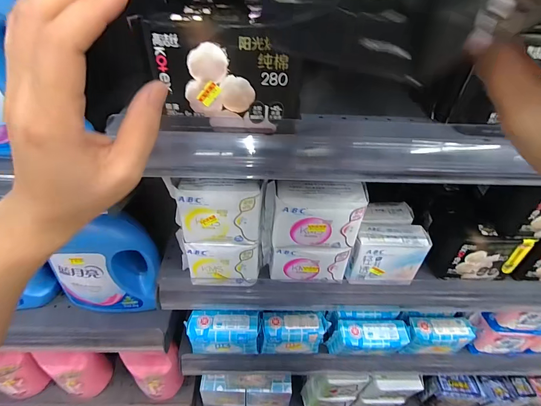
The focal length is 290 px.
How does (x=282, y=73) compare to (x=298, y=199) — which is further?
(x=298, y=199)

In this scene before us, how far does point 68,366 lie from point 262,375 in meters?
0.445

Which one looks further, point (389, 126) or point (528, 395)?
point (528, 395)

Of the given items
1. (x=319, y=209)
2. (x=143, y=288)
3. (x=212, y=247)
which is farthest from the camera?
(x=143, y=288)

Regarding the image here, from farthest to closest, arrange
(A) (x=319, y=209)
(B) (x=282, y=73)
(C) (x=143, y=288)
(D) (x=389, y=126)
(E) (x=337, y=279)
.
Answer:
(C) (x=143, y=288) → (E) (x=337, y=279) → (A) (x=319, y=209) → (D) (x=389, y=126) → (B) (x=282, y=73)

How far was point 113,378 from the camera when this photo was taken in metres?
0.764

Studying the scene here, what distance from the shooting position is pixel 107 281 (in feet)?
1.543

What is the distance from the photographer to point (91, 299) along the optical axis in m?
0.496

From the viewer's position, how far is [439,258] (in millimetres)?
441

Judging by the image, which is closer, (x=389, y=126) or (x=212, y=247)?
(x=389, y=126)

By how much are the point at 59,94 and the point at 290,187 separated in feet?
0.815

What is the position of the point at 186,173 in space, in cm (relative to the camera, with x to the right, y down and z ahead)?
(-9.9, -3.5, 34.4)

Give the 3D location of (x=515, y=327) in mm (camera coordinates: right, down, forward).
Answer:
(429, 218, 524)

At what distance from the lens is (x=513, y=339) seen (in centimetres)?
54.6

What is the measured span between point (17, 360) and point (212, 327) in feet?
1.671

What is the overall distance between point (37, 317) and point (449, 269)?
0.693 meters

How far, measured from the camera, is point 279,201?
1.096 feet

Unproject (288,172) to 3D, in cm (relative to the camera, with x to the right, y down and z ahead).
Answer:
(2.2, -3.7, 35.6)

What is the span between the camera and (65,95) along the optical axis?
0.132 metres

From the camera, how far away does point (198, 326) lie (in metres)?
0.520

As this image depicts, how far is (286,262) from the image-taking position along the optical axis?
40.2 cm

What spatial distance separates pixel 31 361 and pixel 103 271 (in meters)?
0.427

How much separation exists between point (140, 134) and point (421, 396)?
3.087ft
